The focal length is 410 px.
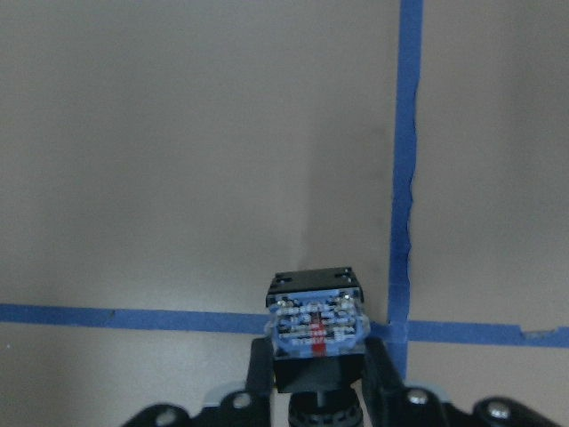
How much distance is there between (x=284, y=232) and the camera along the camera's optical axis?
0.188 meters

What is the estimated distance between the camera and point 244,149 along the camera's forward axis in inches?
7.35

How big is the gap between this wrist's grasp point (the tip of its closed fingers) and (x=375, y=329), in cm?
4.0

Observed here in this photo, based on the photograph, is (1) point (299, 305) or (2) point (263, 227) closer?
(1) point (299, 305)

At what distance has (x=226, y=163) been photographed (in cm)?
18.8

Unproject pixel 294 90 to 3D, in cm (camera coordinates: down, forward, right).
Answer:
(-5.5, 18.2, 0.4)

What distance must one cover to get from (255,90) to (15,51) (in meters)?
0.117

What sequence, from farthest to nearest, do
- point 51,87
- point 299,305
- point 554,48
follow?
point 51,87, point 554,48, point 299,305

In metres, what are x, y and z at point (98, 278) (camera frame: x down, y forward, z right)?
(0.031, 0.199, -0.090)

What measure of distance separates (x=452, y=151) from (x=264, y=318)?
0.112 meters

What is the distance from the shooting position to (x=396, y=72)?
17.7cm

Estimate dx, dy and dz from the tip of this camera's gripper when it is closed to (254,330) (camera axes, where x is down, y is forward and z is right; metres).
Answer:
(-0.004, 0.033, -0.027)

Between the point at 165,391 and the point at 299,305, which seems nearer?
the point at 299,305

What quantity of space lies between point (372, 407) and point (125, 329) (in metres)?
0.124

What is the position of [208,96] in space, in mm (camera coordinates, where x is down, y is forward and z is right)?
(-53, 186, -35)

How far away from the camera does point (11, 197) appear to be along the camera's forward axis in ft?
0.657

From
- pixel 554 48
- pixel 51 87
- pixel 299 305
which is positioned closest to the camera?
pixel 299 305

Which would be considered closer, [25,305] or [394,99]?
[394,99]

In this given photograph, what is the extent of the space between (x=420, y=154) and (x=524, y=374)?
4.26 inches

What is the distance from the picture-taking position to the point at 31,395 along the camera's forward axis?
20.8 cm

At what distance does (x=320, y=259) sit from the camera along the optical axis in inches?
7.37

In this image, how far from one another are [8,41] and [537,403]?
29.5cm

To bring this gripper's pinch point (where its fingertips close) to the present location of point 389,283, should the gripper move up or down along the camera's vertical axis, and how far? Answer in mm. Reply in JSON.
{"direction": "up", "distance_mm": 27}

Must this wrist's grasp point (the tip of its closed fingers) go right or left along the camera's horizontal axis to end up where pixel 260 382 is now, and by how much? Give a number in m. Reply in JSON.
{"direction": "left", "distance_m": 0.020}

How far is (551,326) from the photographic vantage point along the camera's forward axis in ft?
0.588

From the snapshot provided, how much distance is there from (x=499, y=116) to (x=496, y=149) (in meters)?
0.014

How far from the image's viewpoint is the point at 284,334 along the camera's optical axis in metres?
0.147
